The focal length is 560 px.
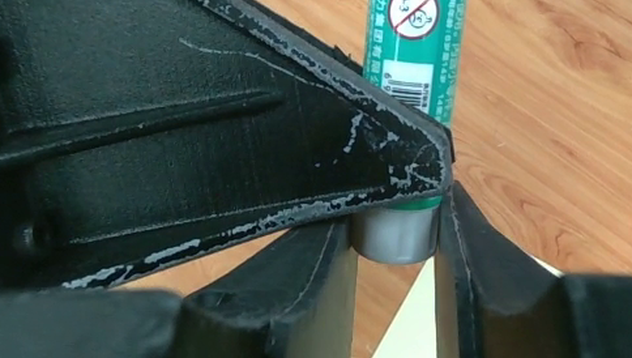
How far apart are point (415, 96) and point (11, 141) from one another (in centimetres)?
6.8

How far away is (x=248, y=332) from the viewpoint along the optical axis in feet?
0.17

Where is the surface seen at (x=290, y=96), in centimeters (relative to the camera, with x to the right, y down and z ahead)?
(-0.4, -1.5, 10.0)

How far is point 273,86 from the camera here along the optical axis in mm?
99

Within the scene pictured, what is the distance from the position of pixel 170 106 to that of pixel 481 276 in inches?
2.30

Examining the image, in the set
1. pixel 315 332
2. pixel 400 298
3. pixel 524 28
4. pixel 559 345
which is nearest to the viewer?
pixel 559 345

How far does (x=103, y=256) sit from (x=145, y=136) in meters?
0.02

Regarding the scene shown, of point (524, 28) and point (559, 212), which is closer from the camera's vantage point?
point (559, 212)

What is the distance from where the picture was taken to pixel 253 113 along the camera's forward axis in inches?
3.94

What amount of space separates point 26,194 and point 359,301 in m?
0.38

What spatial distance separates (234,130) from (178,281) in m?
0.41

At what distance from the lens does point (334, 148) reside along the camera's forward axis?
0.339 feet

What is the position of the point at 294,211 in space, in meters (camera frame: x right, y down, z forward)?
(-0.003, 0.006, 0.105)

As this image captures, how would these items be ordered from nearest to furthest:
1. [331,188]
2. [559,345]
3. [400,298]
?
[559,345] < [331,188] < [400,298]

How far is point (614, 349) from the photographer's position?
0.03 metres

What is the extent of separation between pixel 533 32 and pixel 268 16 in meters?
0.51

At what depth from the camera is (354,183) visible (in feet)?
0.35

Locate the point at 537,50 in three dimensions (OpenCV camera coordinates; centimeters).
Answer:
(22.0, -12.8, 52.6)

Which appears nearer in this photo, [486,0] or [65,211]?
[65,211]

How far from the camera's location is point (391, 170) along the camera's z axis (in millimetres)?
105

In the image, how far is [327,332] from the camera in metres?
0.10

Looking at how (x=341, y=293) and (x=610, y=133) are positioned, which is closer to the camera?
(x=341, y=293)

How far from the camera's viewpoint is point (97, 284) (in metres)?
0.10
